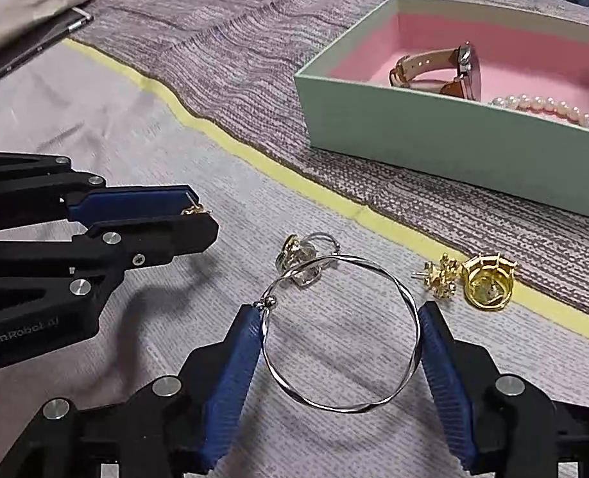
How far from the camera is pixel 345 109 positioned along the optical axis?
0.628 feet

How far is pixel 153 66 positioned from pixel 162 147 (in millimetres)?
106

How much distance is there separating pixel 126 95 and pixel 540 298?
0.322m

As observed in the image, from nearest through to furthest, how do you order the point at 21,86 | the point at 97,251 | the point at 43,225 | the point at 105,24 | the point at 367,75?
the point at 97,251, the point at 43,225, the point at 367,75, the point at 21,86, the point at 105,24

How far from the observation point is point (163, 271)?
7.08 inches

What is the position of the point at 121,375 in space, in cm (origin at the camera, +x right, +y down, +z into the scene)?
(-7.3, 5.8, 14.7)

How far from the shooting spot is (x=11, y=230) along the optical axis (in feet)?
0.696

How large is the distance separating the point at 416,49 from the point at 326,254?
8.11 inches

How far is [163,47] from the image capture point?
31.2 cm

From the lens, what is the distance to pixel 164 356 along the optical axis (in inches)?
5.77

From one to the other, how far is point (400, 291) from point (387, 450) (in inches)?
2.52

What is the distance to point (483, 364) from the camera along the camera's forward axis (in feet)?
0.273

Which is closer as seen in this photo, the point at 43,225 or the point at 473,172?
the point at 473,172

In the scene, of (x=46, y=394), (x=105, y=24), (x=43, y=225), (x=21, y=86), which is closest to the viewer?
(x=46, y=394)

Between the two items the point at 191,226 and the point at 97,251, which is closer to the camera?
the point at 97,251

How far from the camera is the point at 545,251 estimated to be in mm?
148

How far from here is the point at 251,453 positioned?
0.122m

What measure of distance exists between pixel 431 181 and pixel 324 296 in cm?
8.3

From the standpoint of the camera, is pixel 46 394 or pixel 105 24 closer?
pixel 46 394

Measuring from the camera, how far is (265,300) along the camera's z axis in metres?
0.159

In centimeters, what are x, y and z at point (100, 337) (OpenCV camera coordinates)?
(-8.9, 4.6, 16.0)

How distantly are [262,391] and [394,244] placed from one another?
0.085m

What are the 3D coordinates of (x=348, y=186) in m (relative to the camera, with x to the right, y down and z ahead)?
(0.028, -0.027, 0.202)
